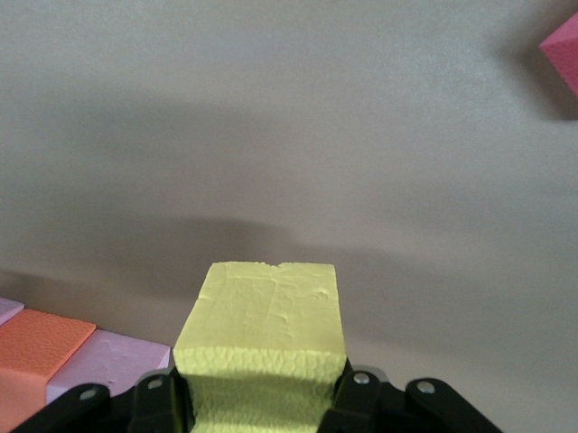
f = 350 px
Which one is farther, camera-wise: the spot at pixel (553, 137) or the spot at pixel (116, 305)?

the spot at pixel (116, 305)

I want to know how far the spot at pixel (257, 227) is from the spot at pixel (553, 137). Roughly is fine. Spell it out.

two hundred millimetres

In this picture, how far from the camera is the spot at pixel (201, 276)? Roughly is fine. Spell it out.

two hundred sixty-three millimetres

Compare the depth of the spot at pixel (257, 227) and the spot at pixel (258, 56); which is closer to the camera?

the spot at pixel (258, 56)

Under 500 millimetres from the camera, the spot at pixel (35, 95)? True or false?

true

